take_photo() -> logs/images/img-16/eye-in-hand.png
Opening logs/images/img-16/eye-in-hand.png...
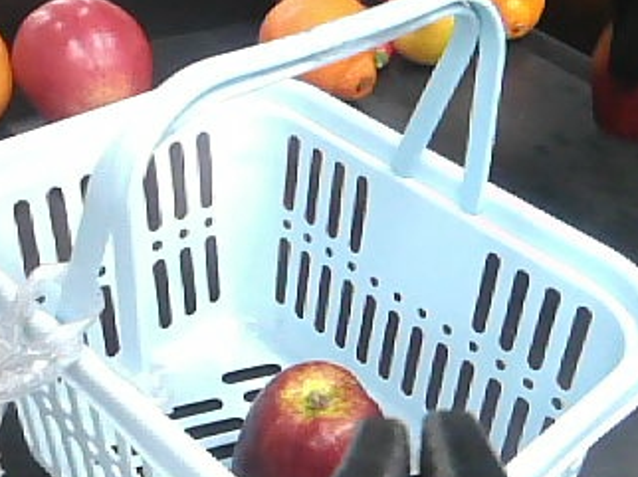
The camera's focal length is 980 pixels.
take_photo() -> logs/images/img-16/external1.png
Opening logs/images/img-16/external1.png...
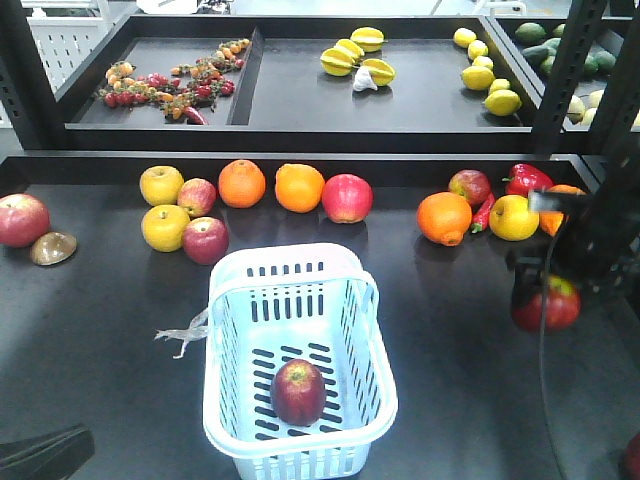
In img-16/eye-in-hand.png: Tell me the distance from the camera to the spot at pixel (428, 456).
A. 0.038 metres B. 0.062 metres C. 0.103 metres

C

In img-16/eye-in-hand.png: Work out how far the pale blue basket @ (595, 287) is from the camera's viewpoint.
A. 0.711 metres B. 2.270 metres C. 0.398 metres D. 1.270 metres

C

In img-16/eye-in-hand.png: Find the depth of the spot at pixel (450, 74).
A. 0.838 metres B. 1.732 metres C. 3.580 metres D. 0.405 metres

D

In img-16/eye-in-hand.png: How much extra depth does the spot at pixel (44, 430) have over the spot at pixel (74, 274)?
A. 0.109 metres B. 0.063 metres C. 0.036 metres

A

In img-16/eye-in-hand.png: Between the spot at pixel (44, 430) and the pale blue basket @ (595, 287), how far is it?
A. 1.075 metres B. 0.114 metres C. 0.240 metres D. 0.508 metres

C

